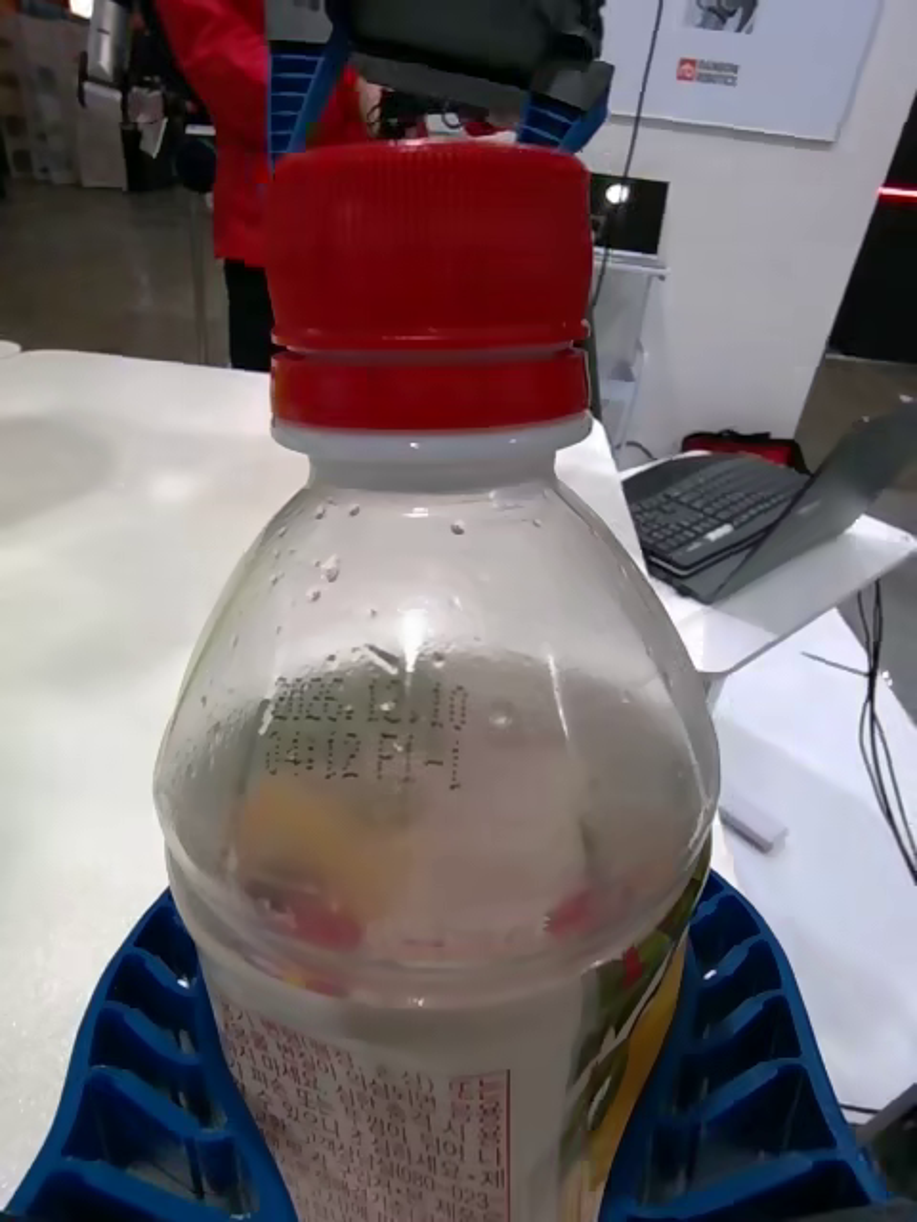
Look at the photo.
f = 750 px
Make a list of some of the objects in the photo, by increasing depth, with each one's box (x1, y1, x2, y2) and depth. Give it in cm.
1. black laptop: [625, 403, 917, 603], 92.3 cm
2. white poster: [604, 0, 883, 141], 202.9 cm
3. black monitor: [590, 174, 669, 256], 228.4 cm
4. red bag: [682, 430, 810, 475], 255.3 cm

